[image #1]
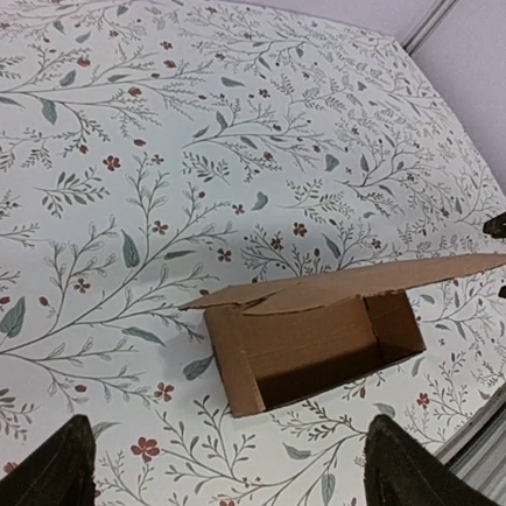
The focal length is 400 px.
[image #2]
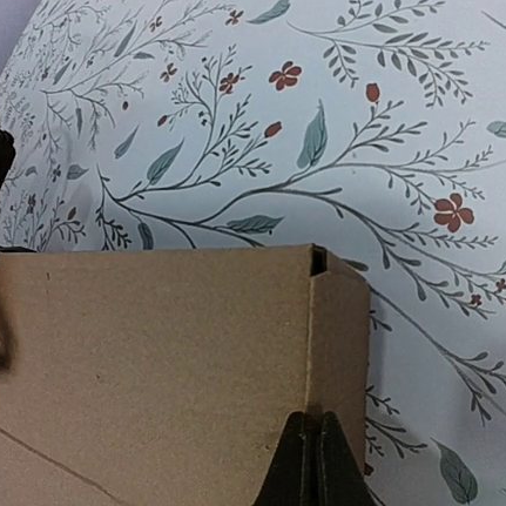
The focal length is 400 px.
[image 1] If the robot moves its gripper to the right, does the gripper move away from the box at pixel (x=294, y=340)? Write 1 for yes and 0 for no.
0
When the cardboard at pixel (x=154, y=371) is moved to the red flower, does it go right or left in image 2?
Right.
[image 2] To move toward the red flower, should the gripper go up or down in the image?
Up.
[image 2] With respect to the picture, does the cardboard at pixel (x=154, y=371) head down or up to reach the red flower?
Up.
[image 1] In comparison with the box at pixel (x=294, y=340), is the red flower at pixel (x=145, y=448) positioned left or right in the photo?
Left.
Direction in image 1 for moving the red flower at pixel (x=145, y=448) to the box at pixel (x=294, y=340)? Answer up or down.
Up.
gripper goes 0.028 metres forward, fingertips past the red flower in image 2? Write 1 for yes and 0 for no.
0
